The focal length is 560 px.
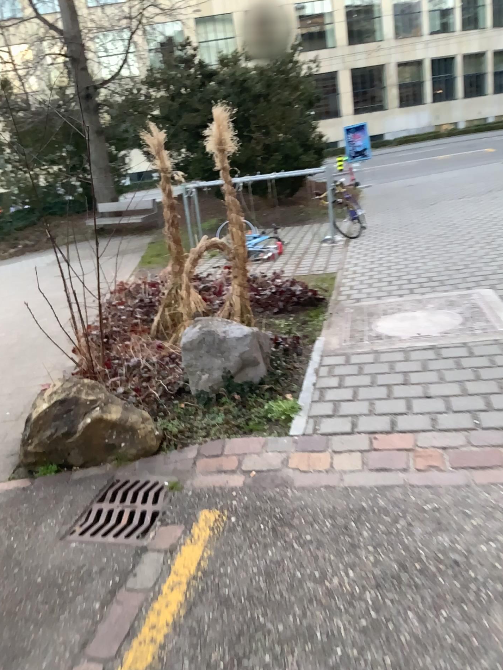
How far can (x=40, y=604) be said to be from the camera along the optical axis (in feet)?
6.87

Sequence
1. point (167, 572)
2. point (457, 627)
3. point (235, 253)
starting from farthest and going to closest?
point (235, 253)
point (167, 572)
point (457, 627)

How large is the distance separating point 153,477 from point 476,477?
1.51 m

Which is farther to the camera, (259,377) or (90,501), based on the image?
(259,377)

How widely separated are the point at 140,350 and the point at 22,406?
917mm

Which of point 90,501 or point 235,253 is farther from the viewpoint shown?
point 235,253

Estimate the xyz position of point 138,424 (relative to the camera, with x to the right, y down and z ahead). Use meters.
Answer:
(-0.62, 0.49, 3.10)

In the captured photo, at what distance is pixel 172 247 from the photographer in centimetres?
417

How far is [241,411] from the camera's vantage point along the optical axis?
330cm

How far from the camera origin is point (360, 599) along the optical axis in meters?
1.90

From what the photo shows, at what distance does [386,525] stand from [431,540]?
0.19m

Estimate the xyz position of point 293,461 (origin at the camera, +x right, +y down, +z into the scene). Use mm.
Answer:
(207, 617, 2755)

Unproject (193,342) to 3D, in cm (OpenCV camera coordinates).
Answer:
(-36, 5, 347)

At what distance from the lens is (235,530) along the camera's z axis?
2.34 meters

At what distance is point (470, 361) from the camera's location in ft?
11.4

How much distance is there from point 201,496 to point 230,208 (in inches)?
91.6

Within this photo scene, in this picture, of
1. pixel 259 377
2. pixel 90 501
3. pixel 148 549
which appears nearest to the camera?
pixel 148 549

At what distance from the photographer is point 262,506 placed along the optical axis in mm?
2467

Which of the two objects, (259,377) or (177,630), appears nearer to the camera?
(177,630)

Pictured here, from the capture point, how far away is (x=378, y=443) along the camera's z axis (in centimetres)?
276

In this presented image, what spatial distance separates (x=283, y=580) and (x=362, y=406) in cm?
132

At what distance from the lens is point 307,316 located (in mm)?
4878

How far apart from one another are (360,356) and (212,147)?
74.7 inches
